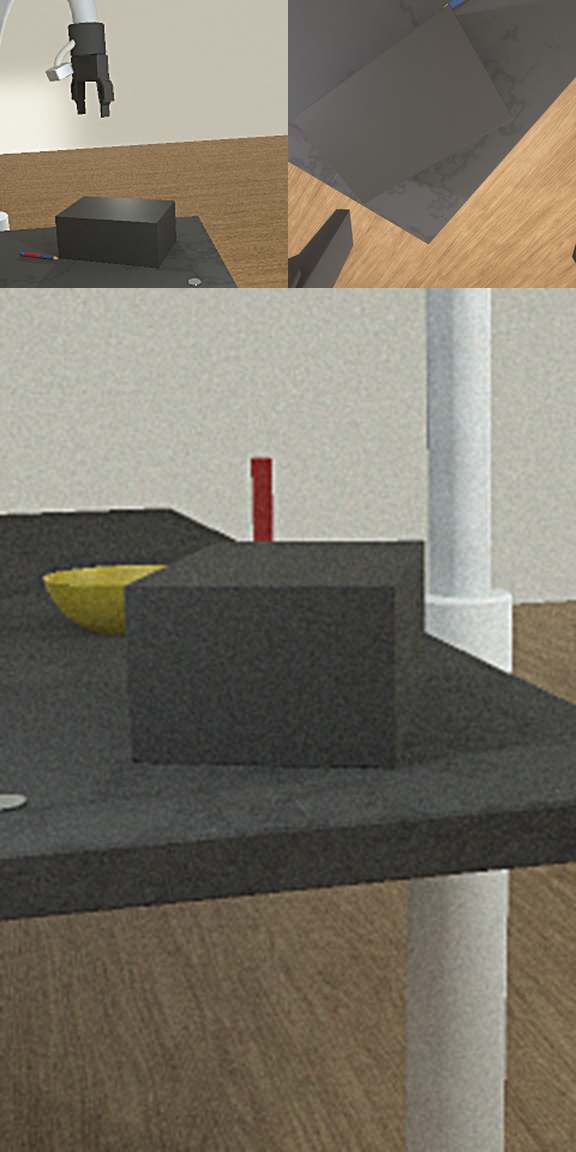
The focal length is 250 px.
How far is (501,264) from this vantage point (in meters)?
1.293

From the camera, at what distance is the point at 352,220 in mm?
1257

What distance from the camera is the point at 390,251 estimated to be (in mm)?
1311

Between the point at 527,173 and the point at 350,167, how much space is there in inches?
37.80

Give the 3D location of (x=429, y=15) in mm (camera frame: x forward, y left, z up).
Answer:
(329, 3, 169)

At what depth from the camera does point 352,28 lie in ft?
1.117

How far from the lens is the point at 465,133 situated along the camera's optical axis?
11.23 inches

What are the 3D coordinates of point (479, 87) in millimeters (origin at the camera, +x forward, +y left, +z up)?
(267, -51, 60)

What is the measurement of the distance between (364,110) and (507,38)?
0.210m

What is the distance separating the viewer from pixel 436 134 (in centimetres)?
28.8

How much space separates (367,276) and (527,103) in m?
1.379

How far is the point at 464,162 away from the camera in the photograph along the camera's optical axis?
0.397m

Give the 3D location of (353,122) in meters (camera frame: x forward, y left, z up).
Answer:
(0.289, 0.090, 0.025)

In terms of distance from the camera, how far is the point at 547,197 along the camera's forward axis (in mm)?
1143

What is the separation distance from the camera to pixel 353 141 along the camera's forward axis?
298 millimetres
